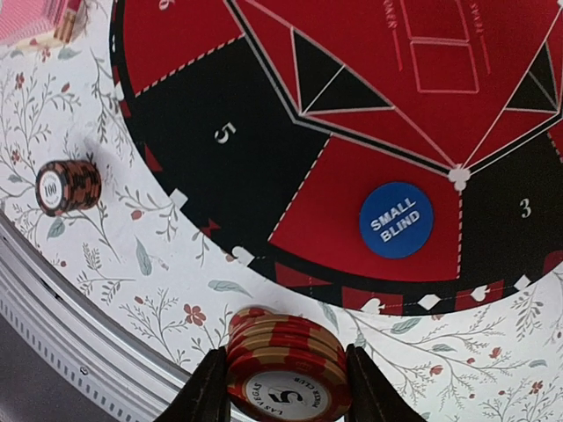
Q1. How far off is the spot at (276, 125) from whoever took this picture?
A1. Approx. 18.0 cm.

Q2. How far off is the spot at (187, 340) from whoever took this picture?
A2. Approx. 21.4 cm.

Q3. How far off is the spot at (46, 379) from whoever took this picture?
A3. Approx. 25.0 cm.

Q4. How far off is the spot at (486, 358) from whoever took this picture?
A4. Approx. 19.1 cm.

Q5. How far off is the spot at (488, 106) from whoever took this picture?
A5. Approx. 16.2 cm.

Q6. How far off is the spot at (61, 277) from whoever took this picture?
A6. Approx. 22.2 cm.

